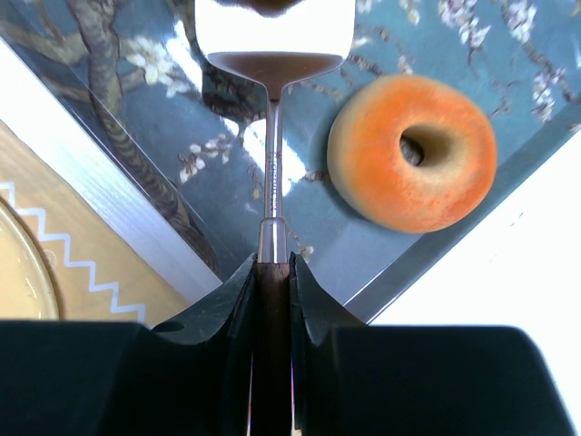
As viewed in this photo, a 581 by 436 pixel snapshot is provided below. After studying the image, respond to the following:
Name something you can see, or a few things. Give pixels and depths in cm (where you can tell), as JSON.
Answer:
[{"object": "metal spatula", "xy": [273, 273], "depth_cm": 11.5}, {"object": "glazed ring doughnut", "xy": [414, 155]}]

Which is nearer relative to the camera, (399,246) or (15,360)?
(15,360)

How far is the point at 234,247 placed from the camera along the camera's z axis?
201mm

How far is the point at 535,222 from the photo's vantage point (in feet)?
0.84

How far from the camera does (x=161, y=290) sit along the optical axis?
0.635 feet

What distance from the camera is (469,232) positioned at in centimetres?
24.4

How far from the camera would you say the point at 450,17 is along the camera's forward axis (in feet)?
0.70

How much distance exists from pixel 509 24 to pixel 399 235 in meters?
0.15

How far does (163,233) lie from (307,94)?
0.11 m

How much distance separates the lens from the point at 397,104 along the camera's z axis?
175 mm

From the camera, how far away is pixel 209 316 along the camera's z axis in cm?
8.4

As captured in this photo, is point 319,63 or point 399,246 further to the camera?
point 399,246

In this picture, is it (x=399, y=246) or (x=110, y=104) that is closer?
(x=110, y=104)

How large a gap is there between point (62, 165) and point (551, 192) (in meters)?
0.32

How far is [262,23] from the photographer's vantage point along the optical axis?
0.13 m

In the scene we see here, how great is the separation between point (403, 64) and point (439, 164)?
7.0 cm

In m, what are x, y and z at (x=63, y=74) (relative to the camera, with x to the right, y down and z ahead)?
(-0.110, -0.072, 0.170)

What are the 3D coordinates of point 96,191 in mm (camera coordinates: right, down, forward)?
(-100, -17, 181)
